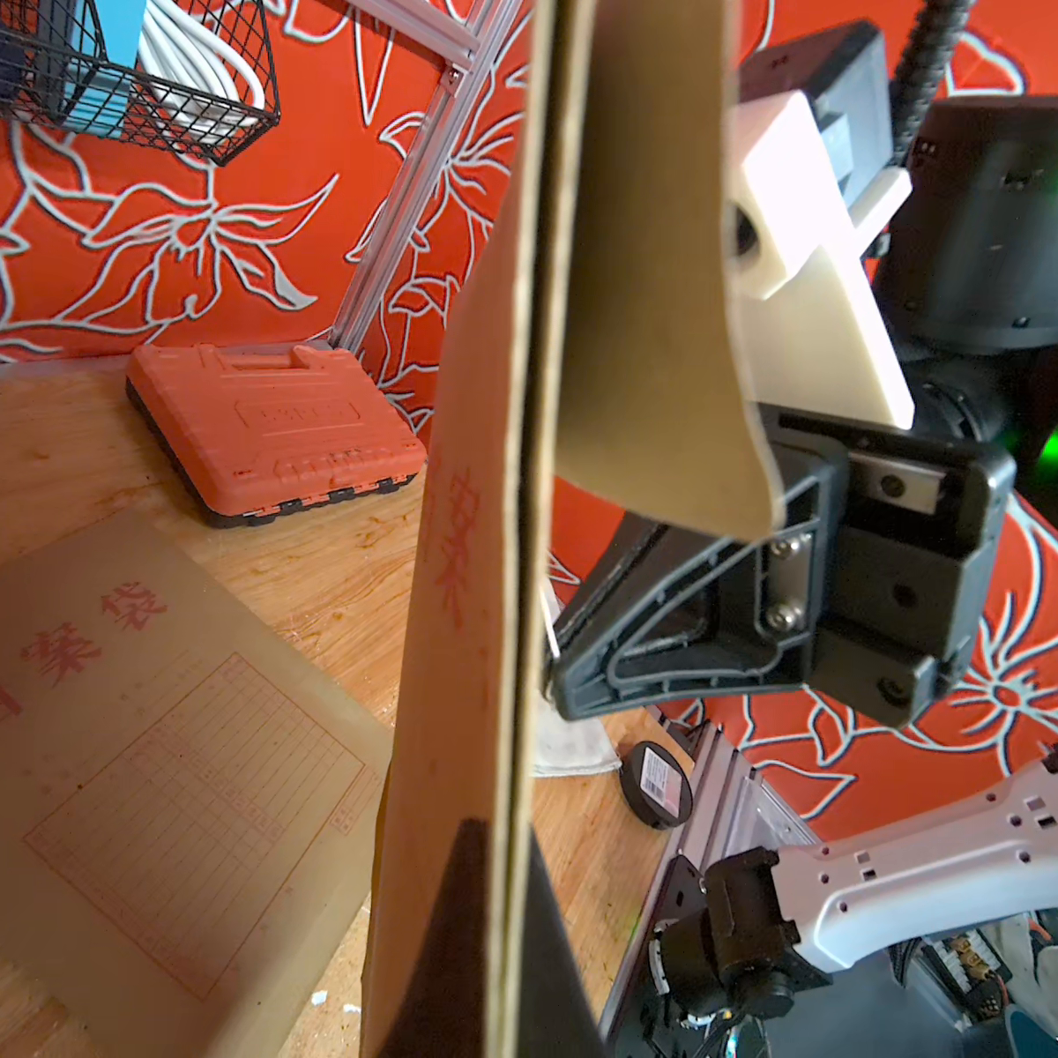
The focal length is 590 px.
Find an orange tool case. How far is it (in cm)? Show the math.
Location: (282, 431)
Opposite edges: (158, 435), (411, 432)
Size in pixels = sqrt((411 - 158)**2 + (435 - 432)**2) = 253 px
True size ~ 27.1 cm
Distance = focal length * true size / size in pixels = 590 * 27.1 / 253 = 63.2 cm
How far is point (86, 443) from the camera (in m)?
0.533
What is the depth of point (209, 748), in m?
0.424
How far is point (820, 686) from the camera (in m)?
0.173
